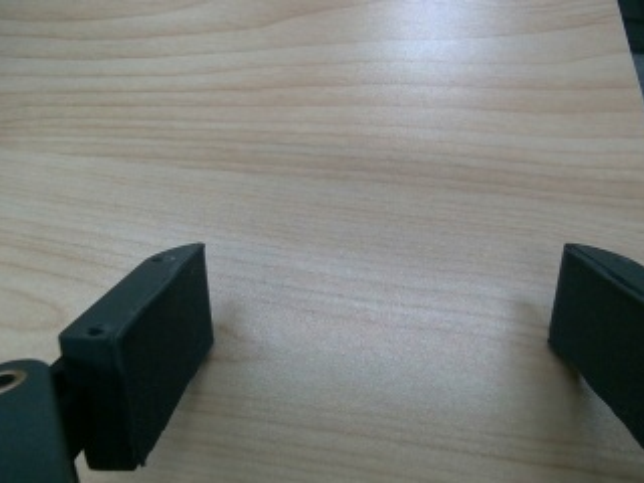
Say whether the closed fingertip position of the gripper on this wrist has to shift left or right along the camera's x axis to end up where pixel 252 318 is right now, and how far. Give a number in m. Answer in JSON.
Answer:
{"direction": "left", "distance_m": 0.032}

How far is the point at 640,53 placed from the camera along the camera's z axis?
1.147 m

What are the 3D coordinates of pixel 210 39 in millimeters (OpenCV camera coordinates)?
(-40, -73, 159)

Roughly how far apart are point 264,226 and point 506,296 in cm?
6.7

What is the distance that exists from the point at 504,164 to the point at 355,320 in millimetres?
67

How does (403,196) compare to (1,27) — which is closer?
(403,196)

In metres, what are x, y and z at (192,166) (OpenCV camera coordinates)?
(-0.038, -0.022, 0.132)

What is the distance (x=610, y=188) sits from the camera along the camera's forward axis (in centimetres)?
12.3

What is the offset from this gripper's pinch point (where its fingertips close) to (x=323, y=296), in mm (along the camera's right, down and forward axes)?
(-14, 6, 1)

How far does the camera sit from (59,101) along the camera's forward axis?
0.483 ft

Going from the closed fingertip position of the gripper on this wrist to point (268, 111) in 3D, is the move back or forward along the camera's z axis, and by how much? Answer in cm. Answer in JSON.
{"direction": "forward", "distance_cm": 2.9}

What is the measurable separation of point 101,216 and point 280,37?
87 millimetres

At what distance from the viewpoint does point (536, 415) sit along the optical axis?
0.314 ft

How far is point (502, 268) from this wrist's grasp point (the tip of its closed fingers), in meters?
0.033

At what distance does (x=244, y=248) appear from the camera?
12.0 cm

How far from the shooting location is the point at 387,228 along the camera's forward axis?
0.397ft

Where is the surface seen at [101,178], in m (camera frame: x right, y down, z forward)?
(-0.064, -0.019, 0.131)

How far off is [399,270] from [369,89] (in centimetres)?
6.7

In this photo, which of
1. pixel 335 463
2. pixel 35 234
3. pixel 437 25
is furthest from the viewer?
pixel 437 25

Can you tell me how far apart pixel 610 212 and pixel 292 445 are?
10.6 cm

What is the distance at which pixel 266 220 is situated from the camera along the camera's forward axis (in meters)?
0.124

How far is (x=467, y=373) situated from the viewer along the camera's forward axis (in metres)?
0.101

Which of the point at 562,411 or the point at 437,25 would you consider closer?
the point at 562,411

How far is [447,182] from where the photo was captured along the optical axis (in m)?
0.127

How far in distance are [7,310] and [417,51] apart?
0.149m

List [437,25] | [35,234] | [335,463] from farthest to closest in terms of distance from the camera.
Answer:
1. [437,25]
2. [35,234]
3. [335,463]

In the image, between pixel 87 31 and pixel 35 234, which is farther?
pixel 87 31
